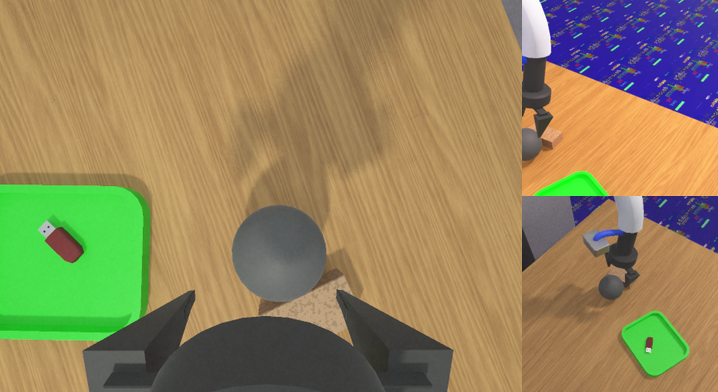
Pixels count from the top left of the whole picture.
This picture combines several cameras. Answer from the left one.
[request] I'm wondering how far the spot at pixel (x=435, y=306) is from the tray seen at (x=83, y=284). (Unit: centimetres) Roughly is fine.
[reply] approximately 32 cm
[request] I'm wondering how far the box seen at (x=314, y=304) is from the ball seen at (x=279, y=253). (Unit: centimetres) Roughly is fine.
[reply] approximately 8 cm
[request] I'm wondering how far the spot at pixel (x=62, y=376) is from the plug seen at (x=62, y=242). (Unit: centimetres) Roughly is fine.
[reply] approximately 12 cm
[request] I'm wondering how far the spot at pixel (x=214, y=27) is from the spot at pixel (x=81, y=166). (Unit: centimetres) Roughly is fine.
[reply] approximately 18 cm
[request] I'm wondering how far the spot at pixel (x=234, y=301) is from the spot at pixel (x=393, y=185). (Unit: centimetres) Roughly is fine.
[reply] approximately 18 cm
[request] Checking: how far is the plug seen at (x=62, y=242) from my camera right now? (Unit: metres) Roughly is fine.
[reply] approximately 0.23 m
